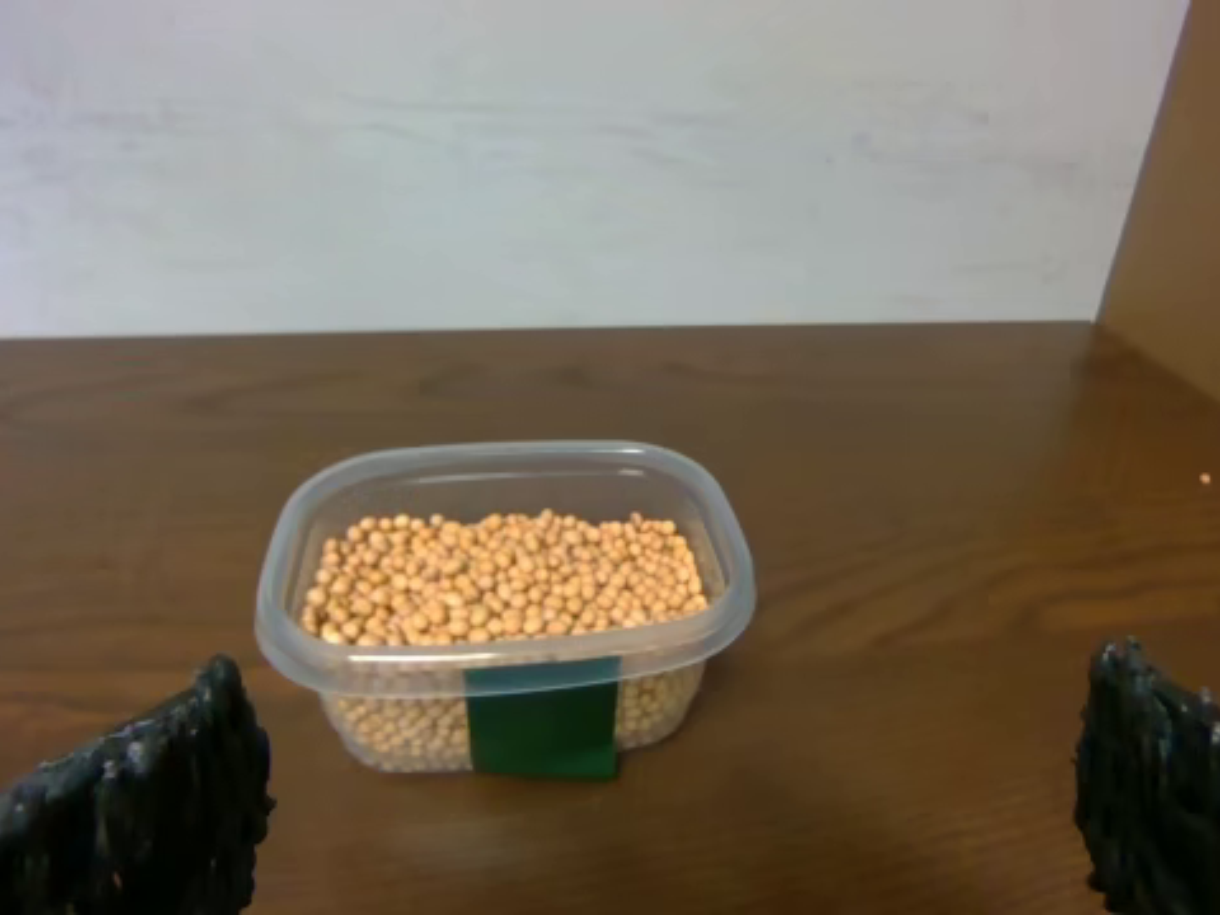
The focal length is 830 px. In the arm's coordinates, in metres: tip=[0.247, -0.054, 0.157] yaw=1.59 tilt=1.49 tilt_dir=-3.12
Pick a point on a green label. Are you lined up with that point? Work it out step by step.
Green label: at (542, 728)
Spot straight below the gripper: below the picture
Gap right in the picture ≈ -0.033 m
Gap up in the picture ≈ 0.119 m
Picture right, in the arm's axes = (cos(yaw), sin(yaw)) = (cos(1.59), sin(1.59)) = (-0.019, 1.000)
Picture up, in the arm's axes = (-sin(yaw), cos(yaw)) = (-1.000, -0.019)
Move = gap right × picture right + gap up × picture up = -0.033 × (-0.019, 1.000) + 0.119 × (-1.000, -0.019) = (-0.118, -0.035) m
Target = tip + move = (0.247, -0.054) + (-0.118, -0.035) = (0.129, -0.089) m
Distance to move = √((-0.118)² + (-0.035)²) = 0.123 m
Lined up (within 0.02 m)? 0.123 ≥ 0.02, so no
